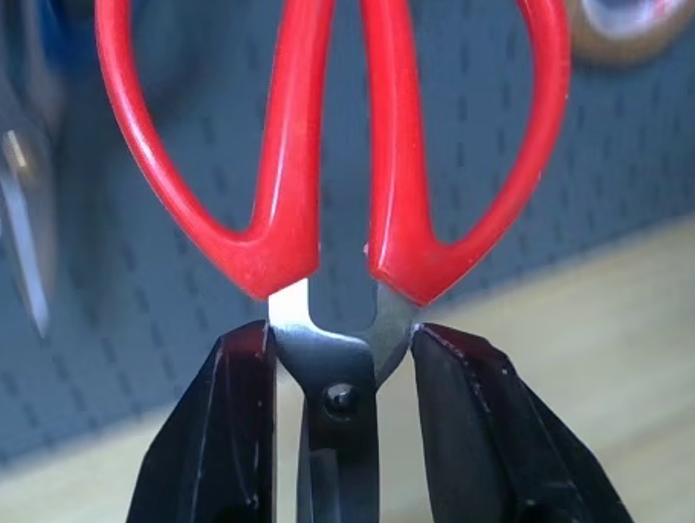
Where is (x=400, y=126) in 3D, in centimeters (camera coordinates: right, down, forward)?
(0.9, -2.3, 10.4)

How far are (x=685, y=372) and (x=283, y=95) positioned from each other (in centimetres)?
31.2

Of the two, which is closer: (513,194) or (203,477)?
(203,477)

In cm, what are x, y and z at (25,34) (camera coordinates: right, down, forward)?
(-9.4, -6.7, 17.0)

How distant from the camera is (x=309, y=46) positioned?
3.96 inches

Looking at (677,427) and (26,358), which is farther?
(677,427)

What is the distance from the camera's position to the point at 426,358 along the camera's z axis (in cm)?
10.3

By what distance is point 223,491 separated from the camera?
65 mm

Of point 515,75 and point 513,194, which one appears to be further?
point 515,75

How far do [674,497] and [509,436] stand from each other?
0.835 ft

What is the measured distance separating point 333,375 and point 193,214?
0.119ft

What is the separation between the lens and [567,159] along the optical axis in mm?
334

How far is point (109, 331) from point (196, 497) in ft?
0.746

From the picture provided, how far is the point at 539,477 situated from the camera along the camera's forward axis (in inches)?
2.79

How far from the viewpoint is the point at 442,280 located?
107 mm

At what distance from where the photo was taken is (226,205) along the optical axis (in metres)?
0.260

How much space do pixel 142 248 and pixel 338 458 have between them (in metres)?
0.179

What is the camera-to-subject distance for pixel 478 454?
76 mm

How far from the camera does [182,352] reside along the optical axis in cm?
29.5

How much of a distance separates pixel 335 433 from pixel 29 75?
0.146m

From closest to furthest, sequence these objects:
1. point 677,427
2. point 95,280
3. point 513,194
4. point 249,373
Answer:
point 249,373 → point 513,194 → point 95,280 → point 677,427

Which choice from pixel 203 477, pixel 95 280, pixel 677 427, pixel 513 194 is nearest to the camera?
pixel 203 477

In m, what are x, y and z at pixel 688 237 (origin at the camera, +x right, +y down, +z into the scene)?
(0.227, -0.015, 0.421)
